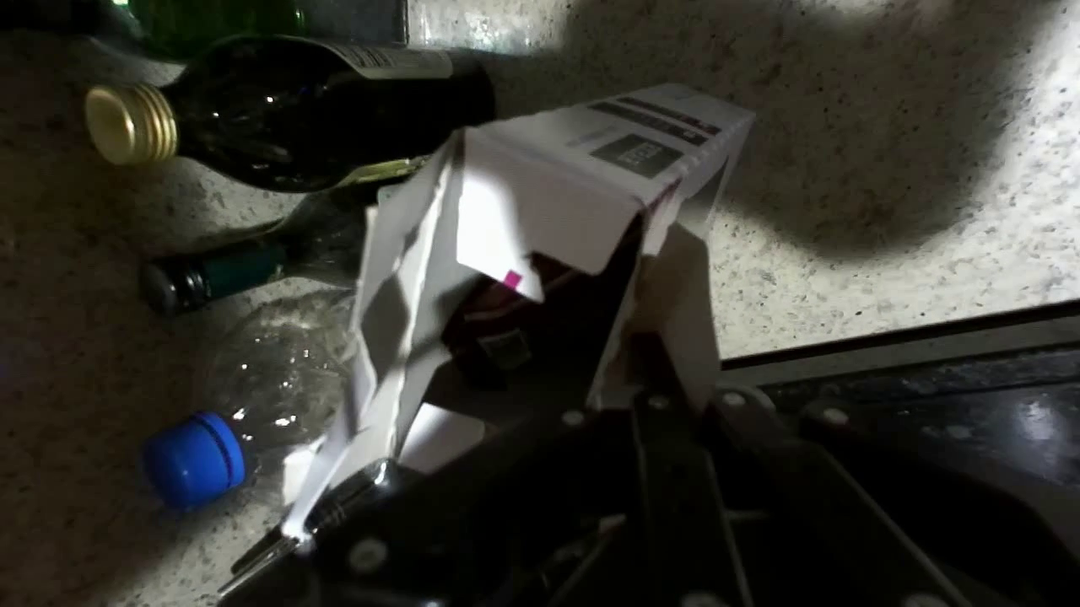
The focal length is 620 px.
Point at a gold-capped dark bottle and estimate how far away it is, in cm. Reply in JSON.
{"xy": [295, 109], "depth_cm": 32.3}
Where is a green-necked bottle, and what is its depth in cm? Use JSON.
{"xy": [248, 265], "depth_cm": 33.8}
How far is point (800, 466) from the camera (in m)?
0.098
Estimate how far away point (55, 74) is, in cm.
32.9
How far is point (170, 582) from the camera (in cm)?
32.8
